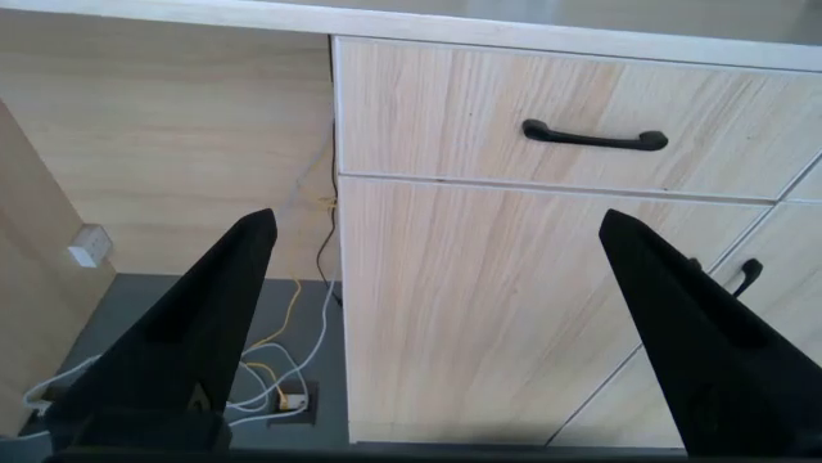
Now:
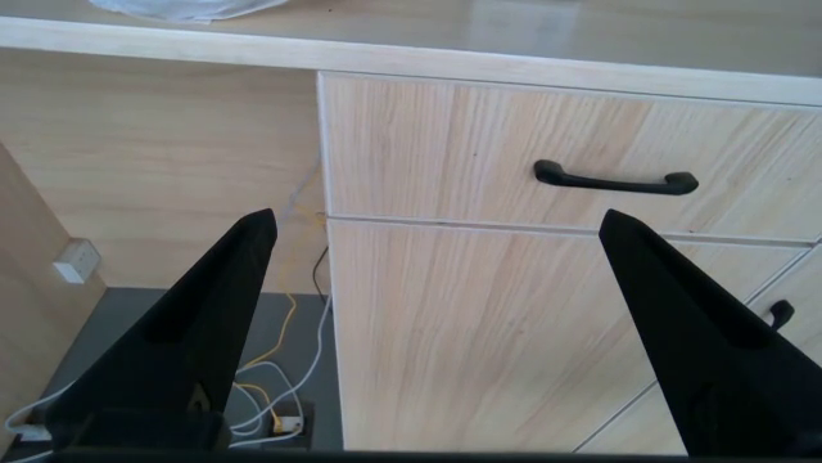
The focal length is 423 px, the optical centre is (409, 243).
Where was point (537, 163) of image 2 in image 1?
[525, 122]
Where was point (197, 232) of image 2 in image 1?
[205, 217]
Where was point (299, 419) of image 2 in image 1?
[304, 397]
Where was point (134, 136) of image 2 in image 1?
[147, 123]
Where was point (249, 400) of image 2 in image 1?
[256, 379]
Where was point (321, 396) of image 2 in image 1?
[325, 375]
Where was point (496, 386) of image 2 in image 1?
[492, 348]
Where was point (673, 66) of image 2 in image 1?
[640, 31]
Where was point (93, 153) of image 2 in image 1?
[107, 140]
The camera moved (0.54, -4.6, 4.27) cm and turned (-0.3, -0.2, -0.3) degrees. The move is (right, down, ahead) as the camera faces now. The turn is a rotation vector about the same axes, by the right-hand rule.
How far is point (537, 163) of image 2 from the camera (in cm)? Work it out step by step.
Match in image 1: (525, 122)
Lens distortion: small
With the camera's turn undone = (525, 122) rotated by (0.3, 0.2, 0.3) degrees = (527, 120)
Shift in y = 120 − 163 = -43 px
Pixels from centre = 120 − 243 = -123 px
Depth = (focal length × move down − pixels from centre × move ahead) / shift = (423 × (-4.6) − (-123) × 4.27) / (-43) = (-1945.8 − (-525.21)) / (-43) = -1420.59 / (-43) = 33.0 cm
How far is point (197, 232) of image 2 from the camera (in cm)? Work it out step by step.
Match in image 1: (205, 217)
Lens distortion: small
With the camera's turn undone = (205, 217) rotated by (0.3, 0.2, 0.3) degrees = (207, 214)
Shift in y = 214 − 232 = -18 px
Pixels from centre = 214 − 243 = -29 px
Depth = (focal length × move down − pixels from centre × move ahead) / shift = (423 × (-4.6) − (-29) × 4.27) / (-18) = (-1945.8 − (-123.83)) / (-18) = -1821.97 / (-18) = 101.2 cm
